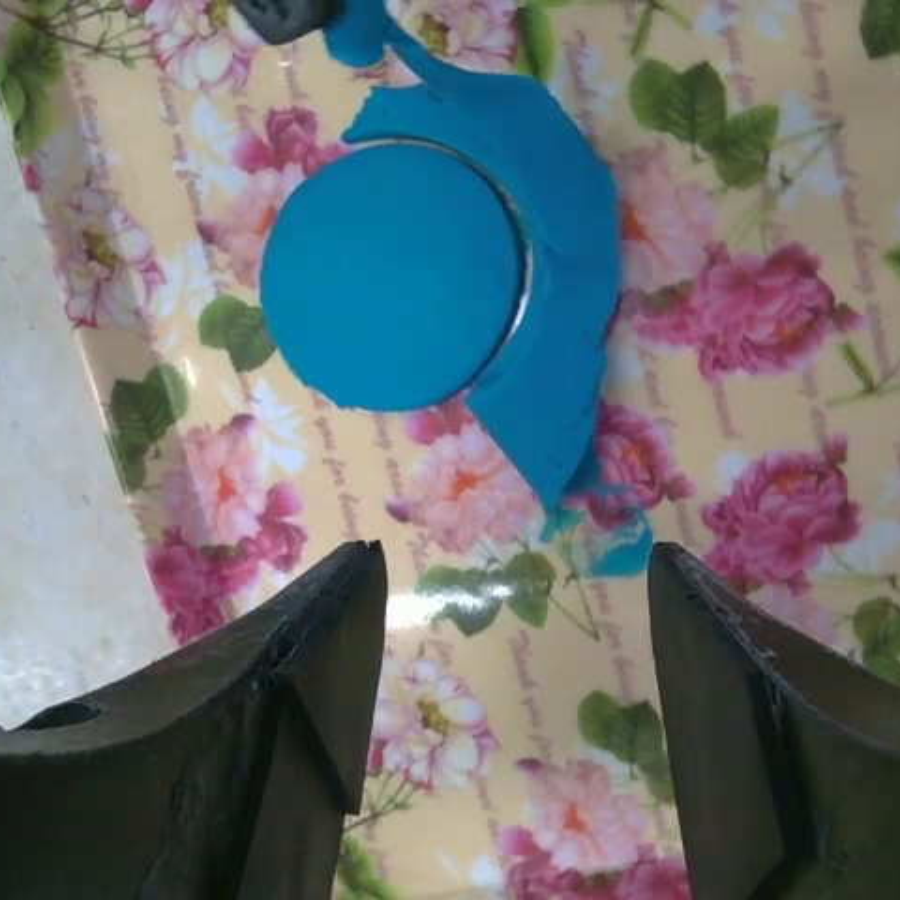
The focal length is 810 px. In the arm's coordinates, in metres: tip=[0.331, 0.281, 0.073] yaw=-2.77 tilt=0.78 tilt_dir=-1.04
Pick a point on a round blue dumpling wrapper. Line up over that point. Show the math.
Round blue dumpling wrapper: pixel (390, 261)
Spot straight below the gripper: (545, 518)
Offset right in the picture ≈ -0.037 m
Offset up in the picture ≈ 0.062 m
Picture right, in the arm's axes = (cos(yaw), sin(yaw)) = (cos(-2.77), sin(-2.77)) = (-0.932, -0.363)
Picture up, in the arm's axes = (-sin(yaw), cos(yaw)) = (0.363, -0.932)
Move = offset right · picture right + offset up · picture up = -0.037 · (-0.932, -0.363) + 0.062 · (0.363, -0.932) = (0.057, -0.044) m
Goal = tip + move = (0.331, 0.281) + (0.057, -0.044) = (0.388, 0.237) m
Length of the move = √(0.057² + (-0.044)²) = 0.072 m
Lined up before the move (within 0.02 m)? 0.072 ≥ 0.02, so no
